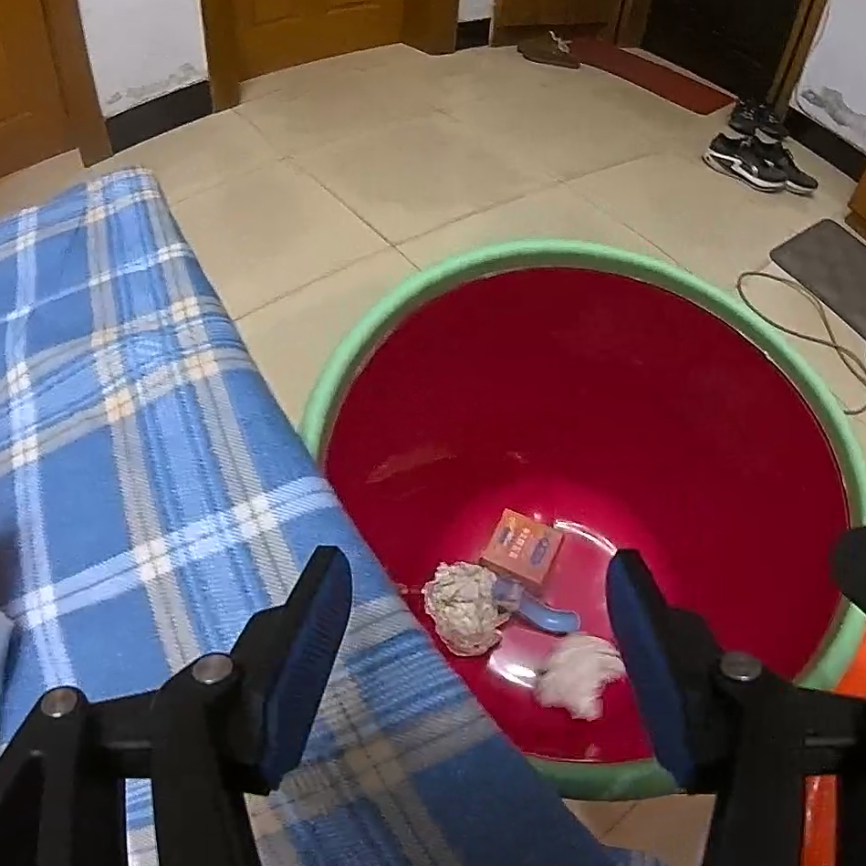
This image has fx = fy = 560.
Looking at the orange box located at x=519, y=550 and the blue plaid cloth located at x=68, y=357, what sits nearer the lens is the blue plaid cloth.
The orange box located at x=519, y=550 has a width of 4.8 cm.
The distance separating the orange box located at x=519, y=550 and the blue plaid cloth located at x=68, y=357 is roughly 31.4 cm.
